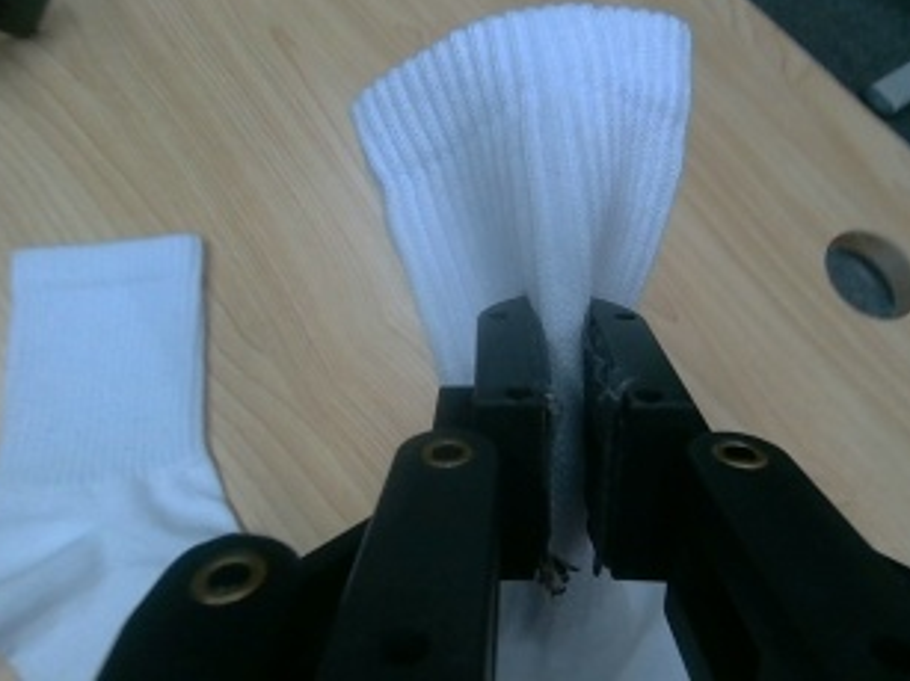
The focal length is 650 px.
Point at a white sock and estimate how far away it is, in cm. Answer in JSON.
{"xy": [102, 498], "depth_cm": 22.8}
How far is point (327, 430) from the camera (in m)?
0.252
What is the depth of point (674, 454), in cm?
7.7
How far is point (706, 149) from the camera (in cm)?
33.5
